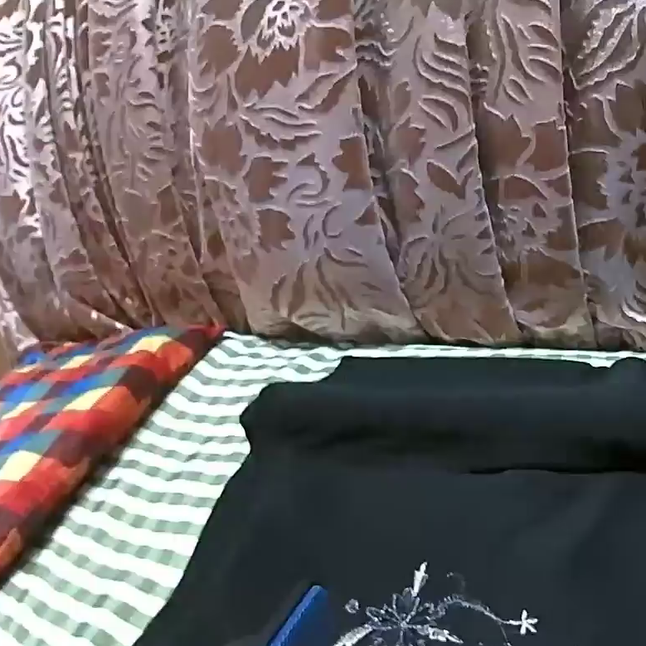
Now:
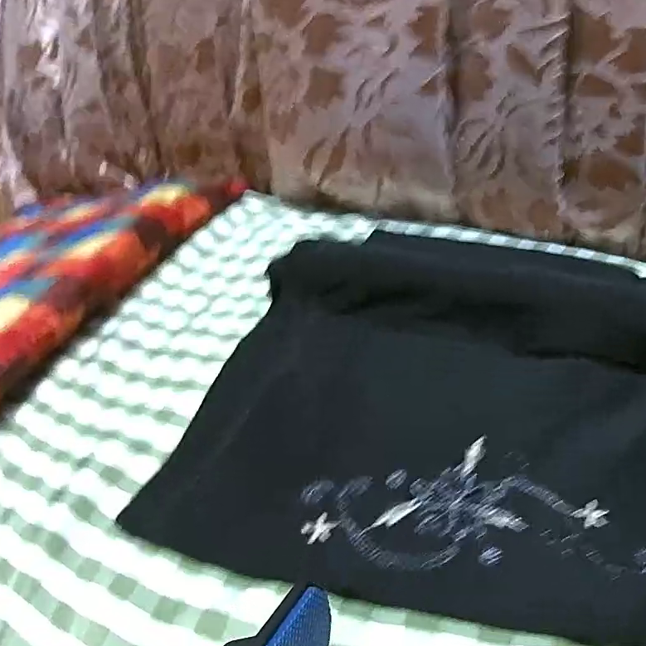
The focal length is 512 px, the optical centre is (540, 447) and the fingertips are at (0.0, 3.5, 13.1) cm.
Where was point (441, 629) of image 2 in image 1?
out of view
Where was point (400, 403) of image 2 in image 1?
[360, 534]
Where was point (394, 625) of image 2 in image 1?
out of view
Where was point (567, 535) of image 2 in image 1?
[500, 644]
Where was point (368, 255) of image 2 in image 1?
[329, 396]
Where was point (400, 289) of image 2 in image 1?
[357, 428]
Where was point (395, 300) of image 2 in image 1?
[355, 438]
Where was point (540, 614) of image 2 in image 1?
out of view
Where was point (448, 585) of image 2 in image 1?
out of view
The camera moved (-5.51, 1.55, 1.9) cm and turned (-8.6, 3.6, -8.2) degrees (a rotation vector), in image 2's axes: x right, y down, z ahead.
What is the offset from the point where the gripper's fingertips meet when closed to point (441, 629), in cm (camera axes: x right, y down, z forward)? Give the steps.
Match in image 1: out of view, so can't triangulate
Depth ≈ 18.6 cm
Right of the camera ≈ -3.8 cm
Down from the camera ≈ 7.0 cm
From the fingertips = (right, down, depth) - fingertips = (-3.8, 7.0, 18.6) - (0.0, 3.5, 13.1) = (-3.8, 3.5, 5.5) cm
Between the fingers? no
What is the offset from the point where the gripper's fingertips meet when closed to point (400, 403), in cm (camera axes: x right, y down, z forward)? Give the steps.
Match in image 1: (360, 534)
Lens distortion: too large to triangulate
Depth ≈ 26.4 cm
Right of the camera ≈ -7.5 cm
Down from the camera ≈ -2.3 cm
From the fingertips = (right, down, depth) - fingertips = (-7.5, -2.3, 26.4) - (0.0, 3.5, 13.1) = (-7.5, -5.8, 13.3) cm
Between the fingers? no
